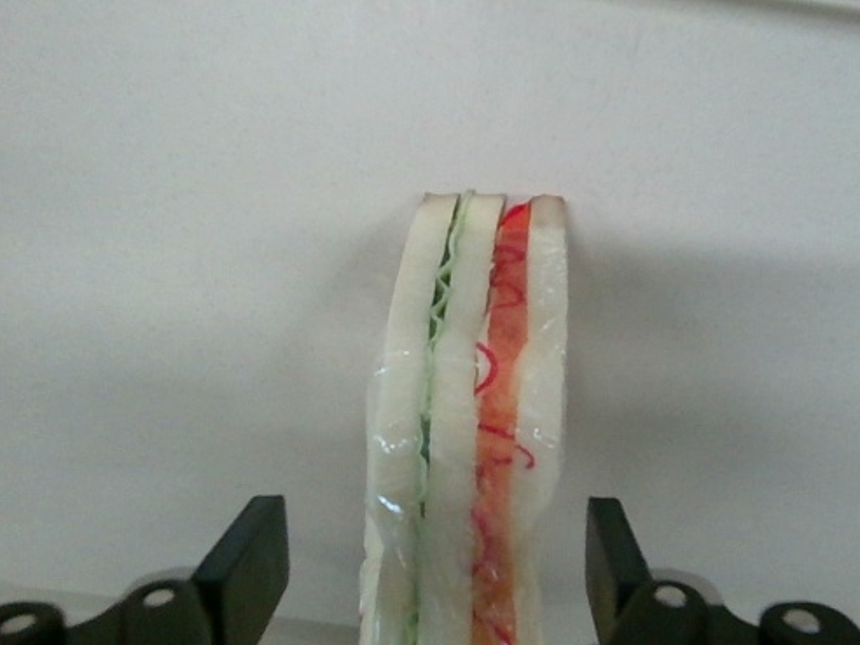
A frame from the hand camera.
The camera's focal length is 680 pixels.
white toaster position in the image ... not in the image
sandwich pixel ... [471, 453]
